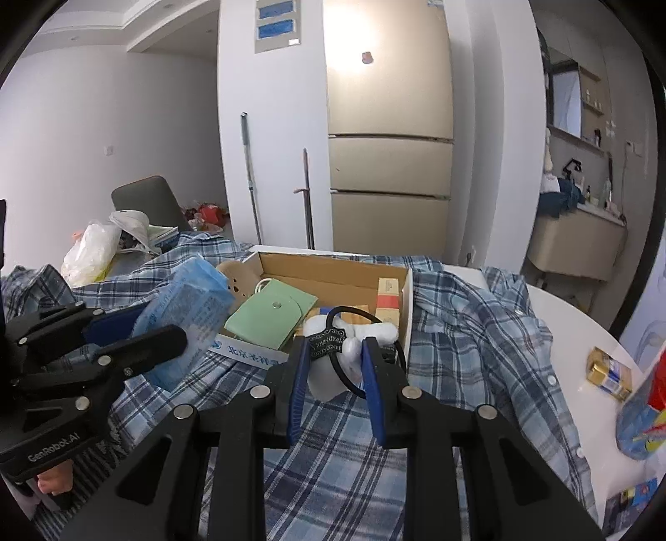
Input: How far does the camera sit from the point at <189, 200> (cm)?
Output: 284.3cm
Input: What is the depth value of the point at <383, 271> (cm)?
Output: 35.3cm
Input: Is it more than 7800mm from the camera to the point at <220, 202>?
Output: no
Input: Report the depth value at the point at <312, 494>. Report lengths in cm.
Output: 13.8cm
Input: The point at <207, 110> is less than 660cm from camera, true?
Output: yes
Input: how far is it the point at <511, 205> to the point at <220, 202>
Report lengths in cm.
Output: 352.9cm
